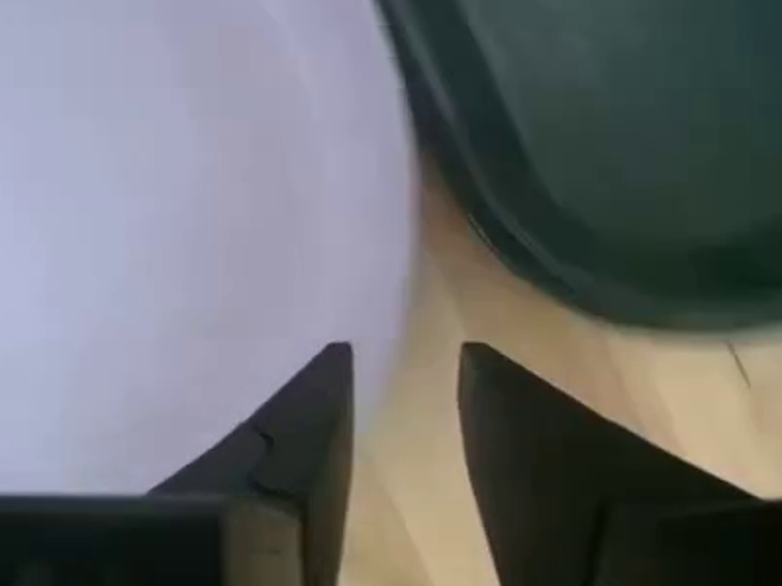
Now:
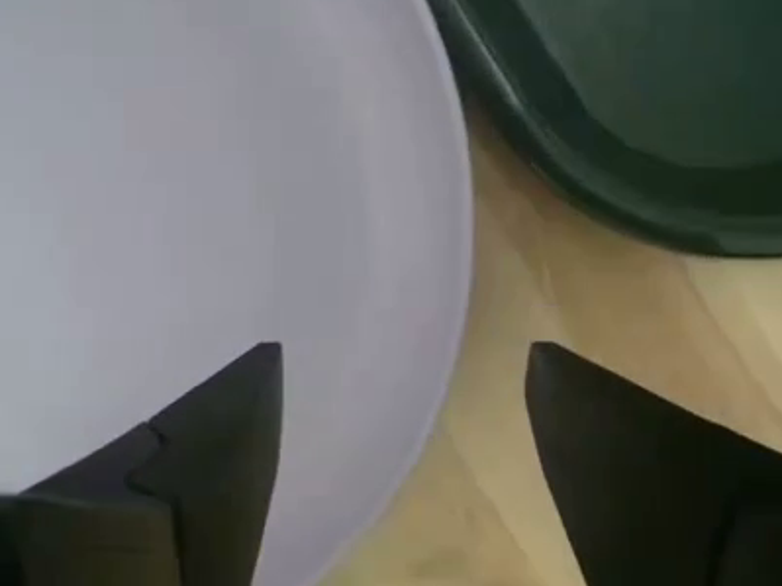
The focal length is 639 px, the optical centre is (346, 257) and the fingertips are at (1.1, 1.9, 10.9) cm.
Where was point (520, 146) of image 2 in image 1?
[462, 197]
